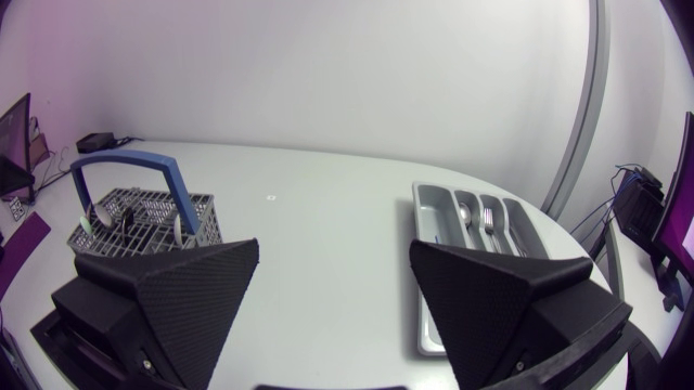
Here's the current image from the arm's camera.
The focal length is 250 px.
Measured from the camera, the closer of the point at (341,246) and the point at (484,114) is the point at (341,246).
Weighing the point at (208,117) against the point at (508,42) for camera distance, the nearer is the point at (508,42).
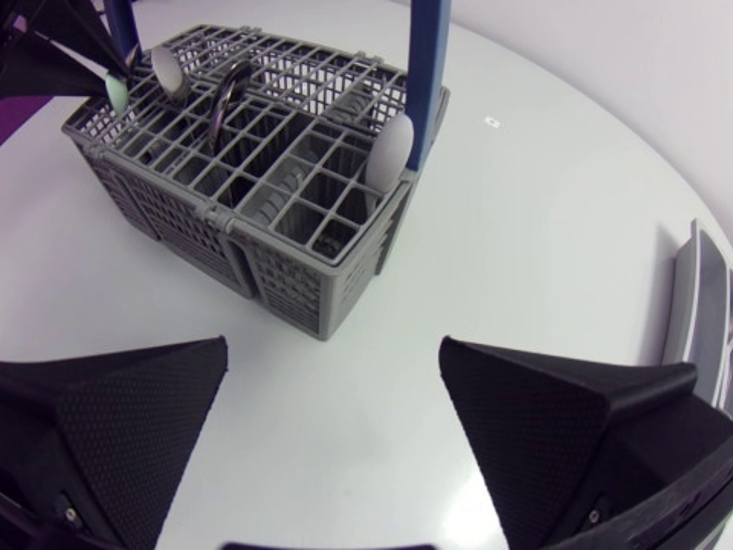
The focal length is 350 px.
Measured from the camera, the closer of the point at (393,385) and the point at (248,12) is the point at (393,385).
Weighing the point at (277,145) against the point at (542,361) for camera distance, the nearer is the point at (542,361).
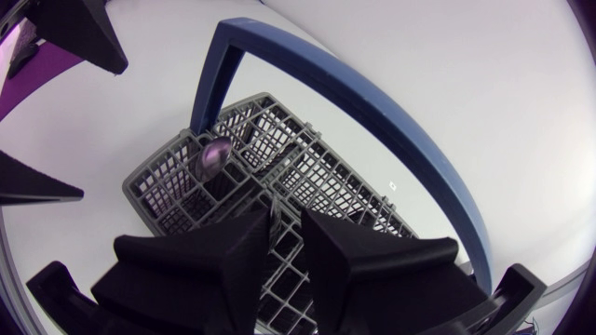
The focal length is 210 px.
Measured from the camera, the closer of the point at (392,140) and the point at (179,137) is the point at (392,140).
Weighing the point at (450,251) against the point at (211,28) for camera distance, the nearer is the point at (450,251).
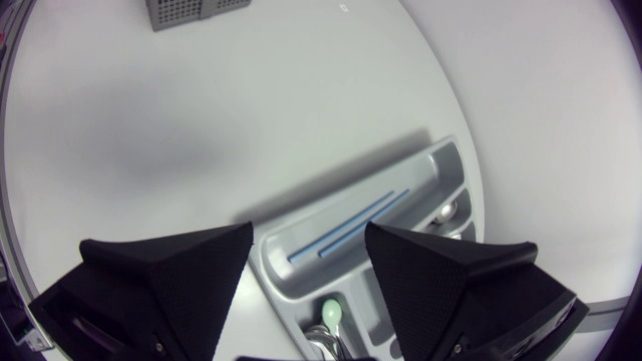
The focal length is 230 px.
Measured from the camera, the closer of the point at (278,223) and the point at (290,64) is the point at (278,223).
Weighing the point at (307,347) against the point at (444,91) for camera distance, the nearer is the point at (307,347).
